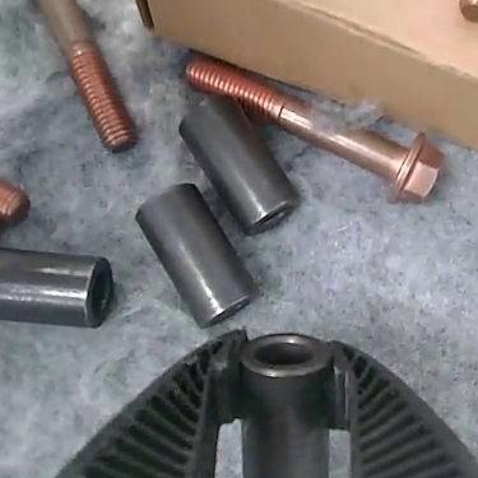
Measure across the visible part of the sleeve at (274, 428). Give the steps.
True span ≈ 1.8 cm
Edge pixels: (241, 428), (330, 428)
Span in the image = 330 - 241 = 89 px
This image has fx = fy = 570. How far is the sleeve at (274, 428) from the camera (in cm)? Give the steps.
Depth = focal length · true span / span in the image = 570 · 1.8 / 89 = 11.5 cm
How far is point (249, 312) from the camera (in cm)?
15.5
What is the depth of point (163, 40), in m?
0.167
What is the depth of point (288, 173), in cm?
16.4
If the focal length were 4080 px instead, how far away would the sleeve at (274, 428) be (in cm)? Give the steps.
Depth = focal length · true span / span in the image = 4080 · 1.8 / 89 = 82.5 cm
